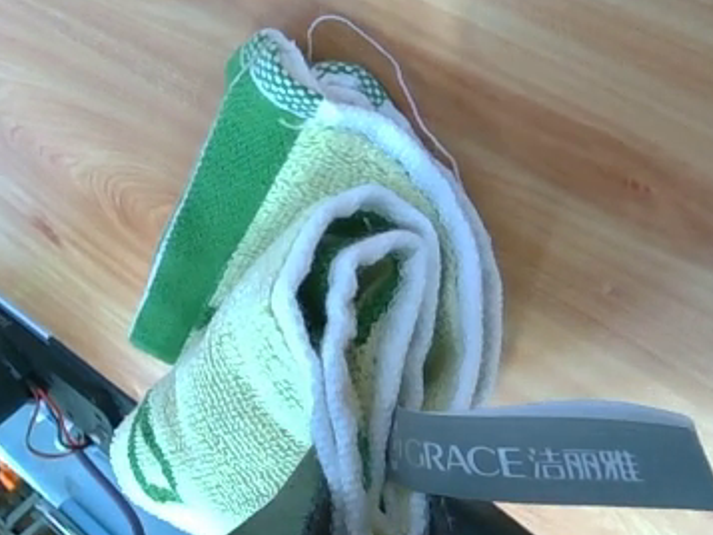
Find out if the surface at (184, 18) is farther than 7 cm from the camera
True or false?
true
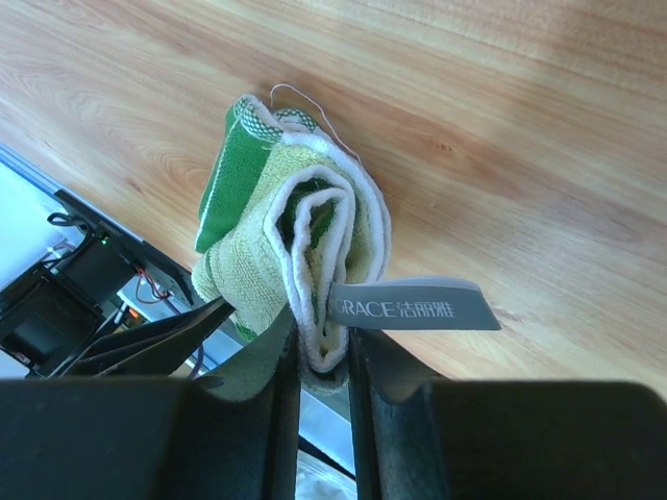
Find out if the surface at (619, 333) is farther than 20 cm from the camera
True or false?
false
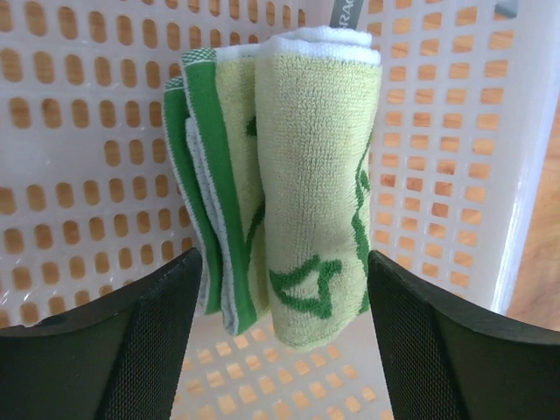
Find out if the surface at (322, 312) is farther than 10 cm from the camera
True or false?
true
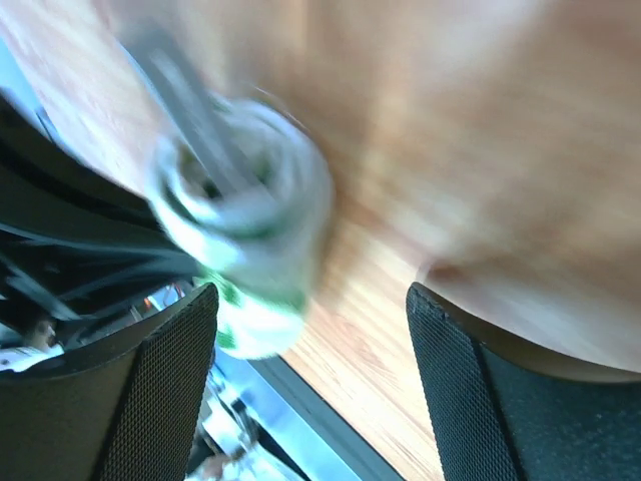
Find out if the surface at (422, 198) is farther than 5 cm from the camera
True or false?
true
